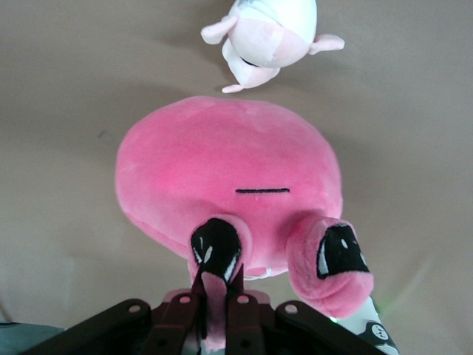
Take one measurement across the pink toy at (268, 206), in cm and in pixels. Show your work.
Real size ≈ 12.6 cm
Endpoints: (157, 241), (340, 184)
Apparent size = √((340 - 157)² + (241 - 184)²) = 192 px
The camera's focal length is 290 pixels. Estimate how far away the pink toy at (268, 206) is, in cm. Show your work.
Distance = focal length × real size / apparent size = 290 × 12.6 / 192 = 19.0 cm
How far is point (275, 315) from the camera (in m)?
0.113
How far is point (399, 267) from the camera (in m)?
0.711
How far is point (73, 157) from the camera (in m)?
0.500
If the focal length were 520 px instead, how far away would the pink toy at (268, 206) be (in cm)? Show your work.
Distance = focal length × real size / apparent size = 520 × 12.6 / 192 = 34.1 cm
